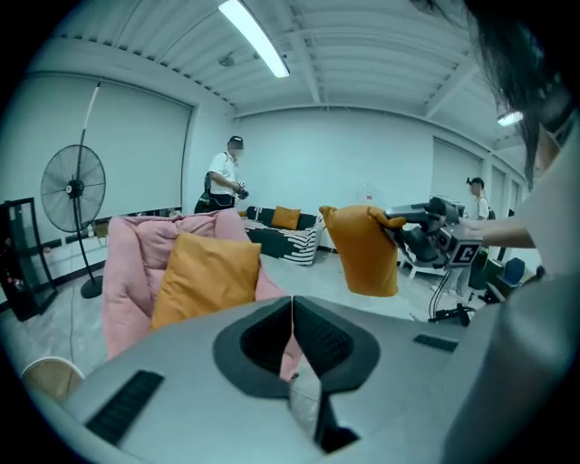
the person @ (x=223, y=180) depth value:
1.497 metres
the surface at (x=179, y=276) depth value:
0.393 metres
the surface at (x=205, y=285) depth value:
0.407 metres
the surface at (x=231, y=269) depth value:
0.475 metres
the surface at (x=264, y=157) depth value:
2.551 metres
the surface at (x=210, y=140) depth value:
2.188 metres
